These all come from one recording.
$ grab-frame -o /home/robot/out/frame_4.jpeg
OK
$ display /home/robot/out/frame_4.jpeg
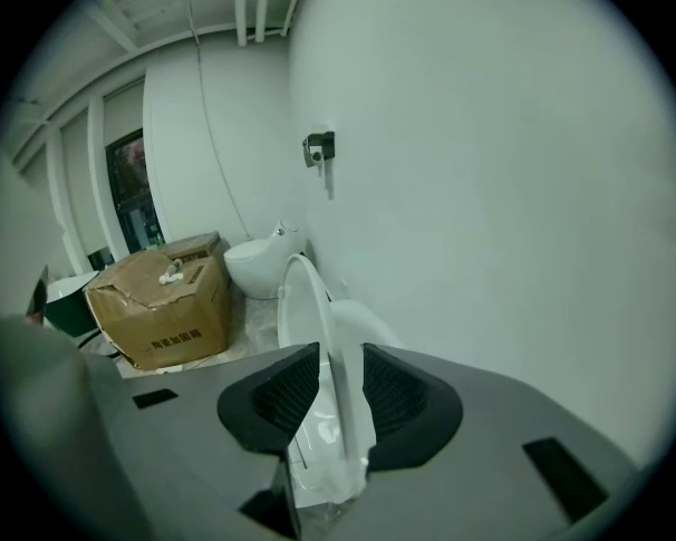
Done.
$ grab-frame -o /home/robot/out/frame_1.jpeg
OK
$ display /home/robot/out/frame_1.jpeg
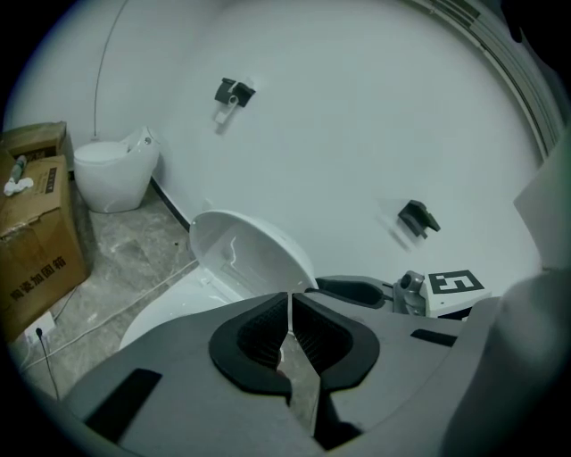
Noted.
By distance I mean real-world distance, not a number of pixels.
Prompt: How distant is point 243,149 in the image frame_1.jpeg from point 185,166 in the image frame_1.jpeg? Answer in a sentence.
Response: Point 185,166 in the image frame_1.jpeg and point 243,149 in the image frame_1.jpeg sit about 55.2 cm from each other.

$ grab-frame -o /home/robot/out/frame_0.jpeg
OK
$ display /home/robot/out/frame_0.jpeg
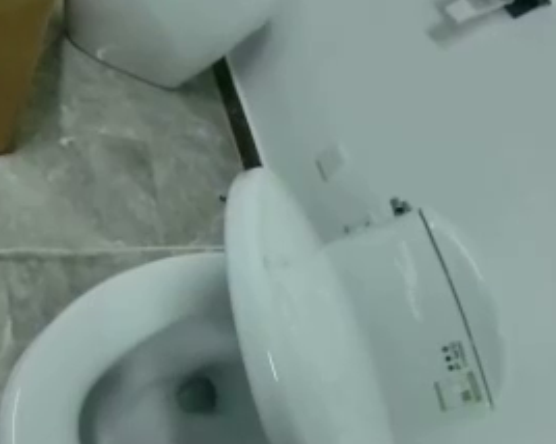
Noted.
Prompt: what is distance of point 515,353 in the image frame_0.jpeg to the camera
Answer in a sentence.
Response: Point 515,353 in the image frame_0.jpeg sits 56.5 cm from the camera.

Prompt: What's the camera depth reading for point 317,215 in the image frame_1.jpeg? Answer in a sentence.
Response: The picture puts point 317,215 in the image frame_1.jpeg at a depth of 64.1 cm.

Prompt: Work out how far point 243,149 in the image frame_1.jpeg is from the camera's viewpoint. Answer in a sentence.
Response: From the look of it, point 243,149 in the image frame_1.jpeg is 65.1 cm from the camera.

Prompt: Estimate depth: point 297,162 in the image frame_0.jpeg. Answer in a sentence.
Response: The distance from the camera to point 297,162 in the image frame_0.jpeg is 112.0 cm.

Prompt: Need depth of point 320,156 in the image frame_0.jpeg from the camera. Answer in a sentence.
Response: From the lens, point 320,156 in the image frame_0.jpeg is about 105.5 cm away.

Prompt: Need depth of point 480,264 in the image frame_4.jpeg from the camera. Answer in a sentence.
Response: The z-distance from the camera to point 480,264 in the image frame_4.jpeg is 22.8 cm.

